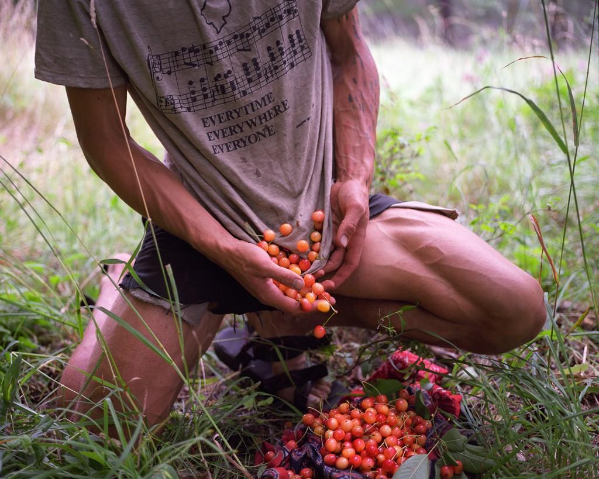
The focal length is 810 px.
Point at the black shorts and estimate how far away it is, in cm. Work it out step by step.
Location: (200, 271)
Opposite edges: (121, 285), (399, 202)
Size in pixels = √((399 - 121)² + (285 - 202)²) = 290 px
Physical size ≈ 42.6 cm
Distance from the camera = focal length · physical size / size in pixels = 810 · 42.6 / 290 = 119.0 cm
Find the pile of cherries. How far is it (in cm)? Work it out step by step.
Location: (300, 267)
Opposite edges: (286, 223), (322, 336)
Size in pixels = √((322 - 286)² + (336 - 223)²) = 119 px
Physical size ≈ 17.1 cm
Distance from the camera = focal length · physical size / size in pixels = 810 · 17.1 / 119 = 116.4 cm
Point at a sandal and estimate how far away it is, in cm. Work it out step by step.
Location: (272, 351)
Opposite edges: (215, 337), (347, 392)
Size in pixels = √((347 - 215)² + (392 - 337)²) = 143 px
Physical size ≈ 23.5 cm
Distance from the camera = focal length · physical size / size in pixels = 810 · 23.5 / 143 = 133.1 cm
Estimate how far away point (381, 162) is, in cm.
165.4
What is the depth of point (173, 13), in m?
1.09
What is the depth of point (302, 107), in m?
1.18
